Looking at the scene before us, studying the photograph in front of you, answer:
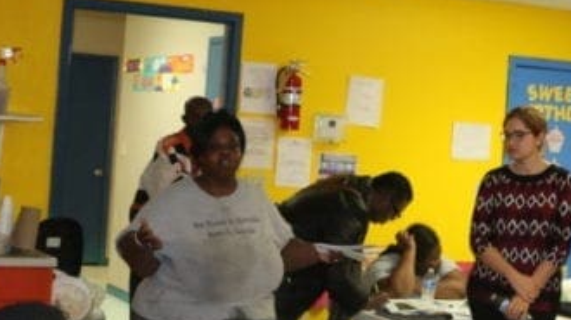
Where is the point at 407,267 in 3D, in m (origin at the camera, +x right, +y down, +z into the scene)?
(0.62, 0.55, 6.44)

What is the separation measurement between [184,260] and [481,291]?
127 cm

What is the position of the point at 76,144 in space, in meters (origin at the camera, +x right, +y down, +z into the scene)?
(-1.95, -0.15, 12.01)

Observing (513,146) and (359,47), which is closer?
(513,146)

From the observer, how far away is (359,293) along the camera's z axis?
5.87 metres

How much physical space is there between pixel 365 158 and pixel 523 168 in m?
2.87

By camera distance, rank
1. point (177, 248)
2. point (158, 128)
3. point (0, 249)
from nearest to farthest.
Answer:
point (177, 248), point (0, 249), point (158, 128)

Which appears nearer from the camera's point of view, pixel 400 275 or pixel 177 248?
pixel 177 248

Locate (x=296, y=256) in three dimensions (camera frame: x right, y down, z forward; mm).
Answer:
(41, 345, 4517)

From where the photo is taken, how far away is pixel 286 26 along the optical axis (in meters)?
7.38

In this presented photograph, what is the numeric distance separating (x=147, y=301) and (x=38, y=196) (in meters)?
2.81

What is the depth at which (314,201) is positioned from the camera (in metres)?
5.75

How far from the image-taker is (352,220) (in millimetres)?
5613

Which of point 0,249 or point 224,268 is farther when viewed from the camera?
point 0,249

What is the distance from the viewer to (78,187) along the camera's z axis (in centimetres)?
1203

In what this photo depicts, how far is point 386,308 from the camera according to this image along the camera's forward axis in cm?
602

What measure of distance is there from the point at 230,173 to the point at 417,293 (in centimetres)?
251

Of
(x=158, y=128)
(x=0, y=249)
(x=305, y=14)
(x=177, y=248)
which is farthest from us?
(x=158, y=128)

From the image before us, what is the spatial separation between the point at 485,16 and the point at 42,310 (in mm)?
6148

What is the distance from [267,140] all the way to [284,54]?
52cm

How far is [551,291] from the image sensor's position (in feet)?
15.6

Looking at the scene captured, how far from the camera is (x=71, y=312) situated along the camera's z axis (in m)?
5.90

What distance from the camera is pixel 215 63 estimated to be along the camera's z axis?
8.84m
